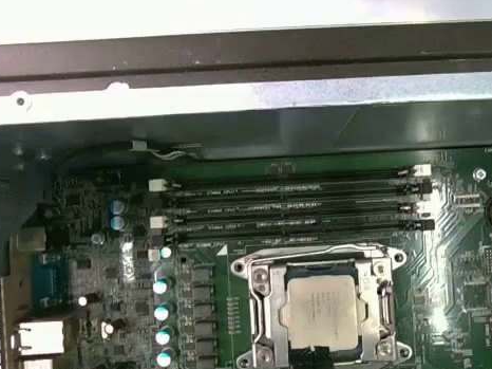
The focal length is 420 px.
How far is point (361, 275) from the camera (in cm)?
25.2
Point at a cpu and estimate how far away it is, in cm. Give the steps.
Position in the image: (320, 308)
Endpoints: (282, 312), (357, 312)
Apparent size = 357 - 282 = 75 px
Actual size ≈ 4.4 cm
Distance = focal length * actual size / apparent size = 420 * 4.4 / 75 = 24.6 cm
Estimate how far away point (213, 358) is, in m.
0.255
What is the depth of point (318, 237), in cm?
25.7
